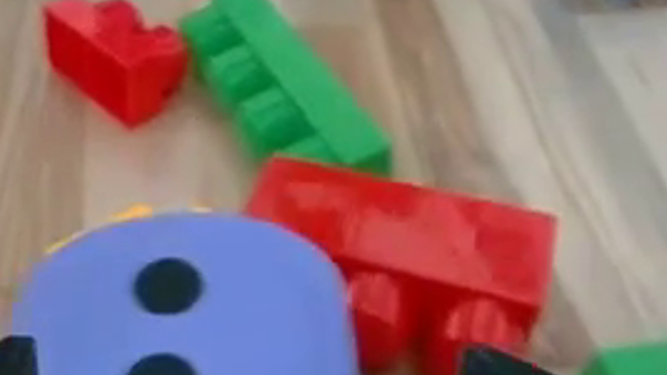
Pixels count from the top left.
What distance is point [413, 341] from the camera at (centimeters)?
Estimated at 26.3 cm.
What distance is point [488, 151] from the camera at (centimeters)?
Estimated at 33.8 cm.
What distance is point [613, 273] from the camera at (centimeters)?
Estimated at 29.8 cm.
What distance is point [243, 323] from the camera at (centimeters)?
Estimated at 17.9 cm.
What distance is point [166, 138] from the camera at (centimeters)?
Estimated at 33.5 cm.
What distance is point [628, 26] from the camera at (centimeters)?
Estimated at 39.9 cm.
